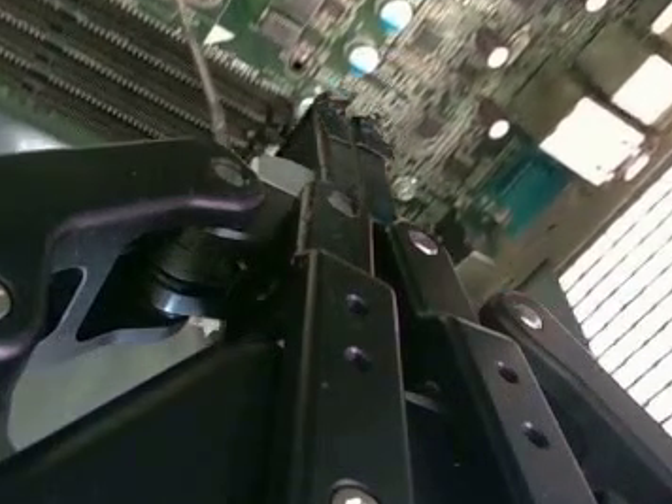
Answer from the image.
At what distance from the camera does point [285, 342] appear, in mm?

88 mm

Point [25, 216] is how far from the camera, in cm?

8.0 cm

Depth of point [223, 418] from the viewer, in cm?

7.6 cm

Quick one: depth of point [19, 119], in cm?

21.1 cm

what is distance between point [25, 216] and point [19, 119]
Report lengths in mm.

147 mm

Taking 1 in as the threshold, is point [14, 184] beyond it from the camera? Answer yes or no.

Yes

